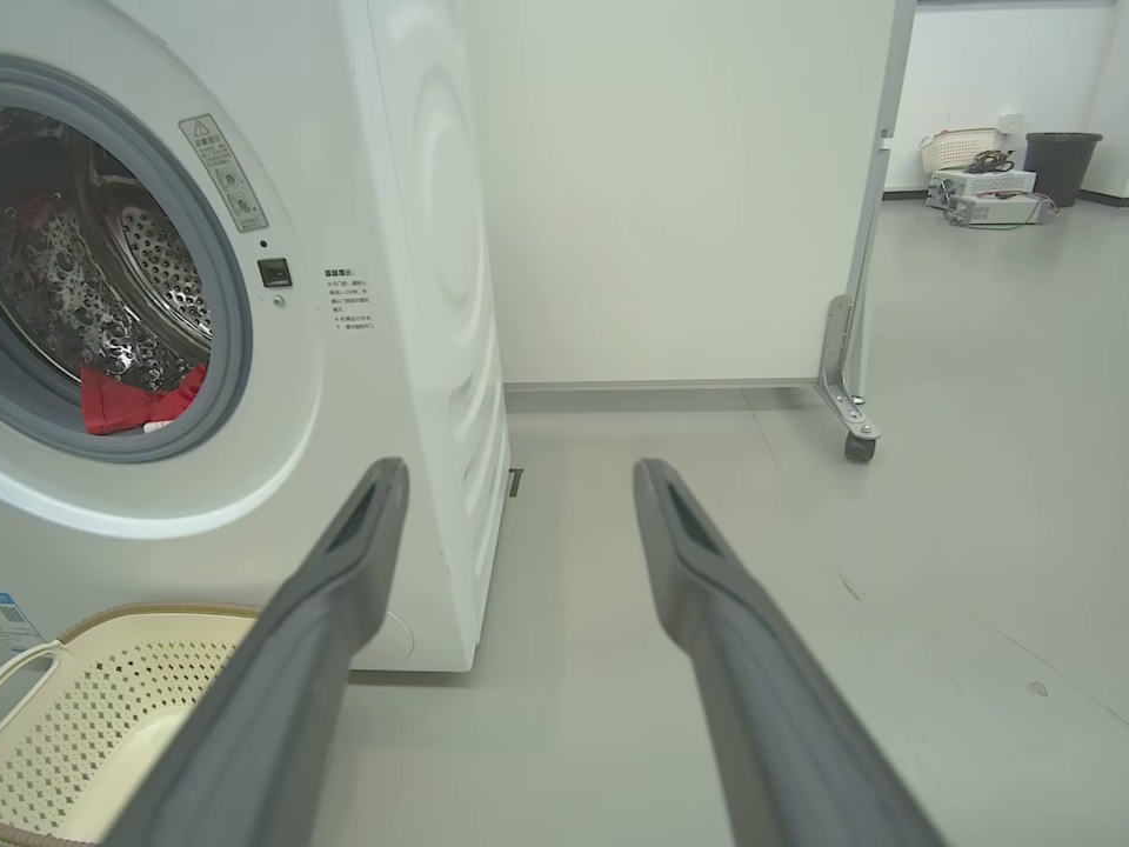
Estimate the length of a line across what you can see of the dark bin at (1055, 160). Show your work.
Physical size ≈ 22.8 cm
Opposite edges: (1026, 148), (1085, 173)
Size in the image = √((1085 − 1026)² + (173 − 148)²) = 64 px
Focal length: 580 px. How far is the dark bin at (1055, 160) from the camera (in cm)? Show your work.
Distance = focal length × physical size ÷ size in the image = 580 × 22.8 ÷ 64 = 206.6 cm
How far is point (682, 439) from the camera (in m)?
1.024
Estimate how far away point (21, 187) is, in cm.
59.2
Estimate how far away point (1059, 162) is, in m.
2.095
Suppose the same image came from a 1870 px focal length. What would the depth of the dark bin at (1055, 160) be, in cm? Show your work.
Distance = focal length × physical size ÷ size in the image = 1870 × 22.8 ÷ 64 = 666.2 cm
